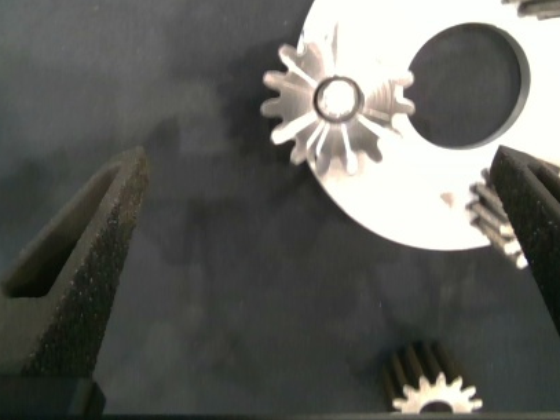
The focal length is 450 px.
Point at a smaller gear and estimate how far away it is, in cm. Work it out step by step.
Position in the image: (417, 395)
Edge pixels: (384, 378), (462, 378)
Apparent size = 462 - 384 = 78 px
Physical size ~ 3.5 cm
Depth = focal length * physical size / apparent size = 450 * 3.5 / 78 = 20.2 cm
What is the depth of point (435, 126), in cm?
18.6
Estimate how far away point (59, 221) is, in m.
0.09
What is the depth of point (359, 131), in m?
0.15
